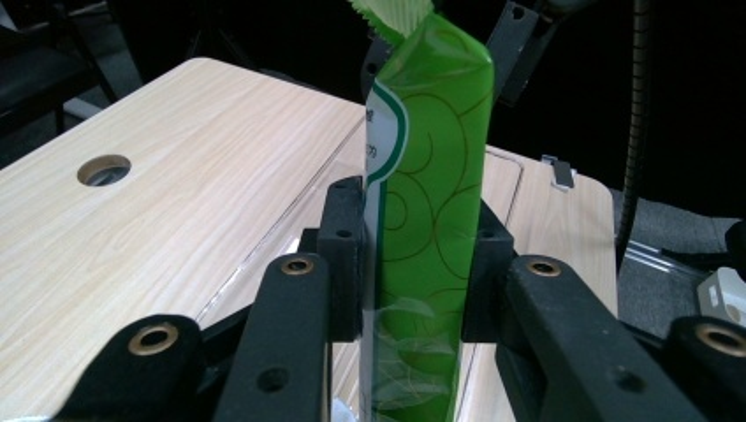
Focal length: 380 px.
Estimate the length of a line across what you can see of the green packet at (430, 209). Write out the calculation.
Real size ≈ 2.3 cm
Opposite edges: (365, 211), (477, 209)
Size in pixels = √((477 − 365)² + (211 − 209)²) = 112 px
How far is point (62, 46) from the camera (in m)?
0.92
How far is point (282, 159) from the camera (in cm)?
43.1
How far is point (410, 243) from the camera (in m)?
0.08
